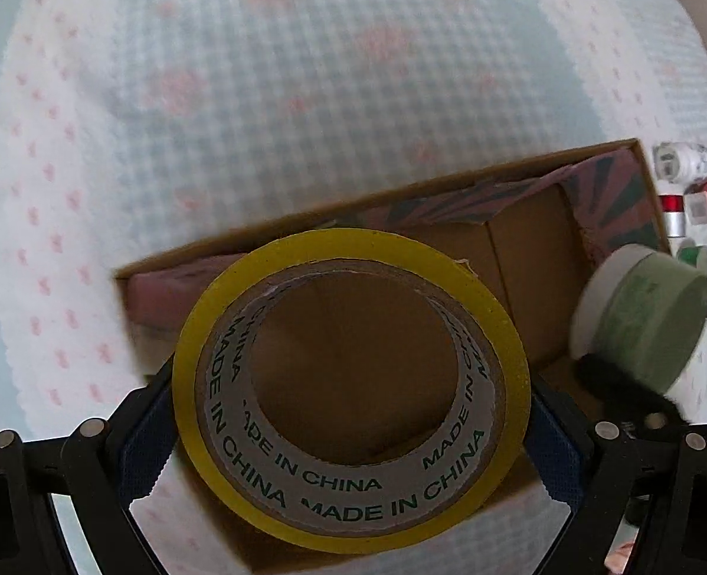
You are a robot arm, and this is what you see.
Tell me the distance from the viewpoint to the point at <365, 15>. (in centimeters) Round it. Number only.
24

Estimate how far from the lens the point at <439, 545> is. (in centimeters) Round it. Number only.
25

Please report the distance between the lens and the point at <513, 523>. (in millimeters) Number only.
263

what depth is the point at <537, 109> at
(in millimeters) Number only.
259

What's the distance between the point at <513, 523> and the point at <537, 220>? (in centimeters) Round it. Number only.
27

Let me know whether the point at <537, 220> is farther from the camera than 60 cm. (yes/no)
no

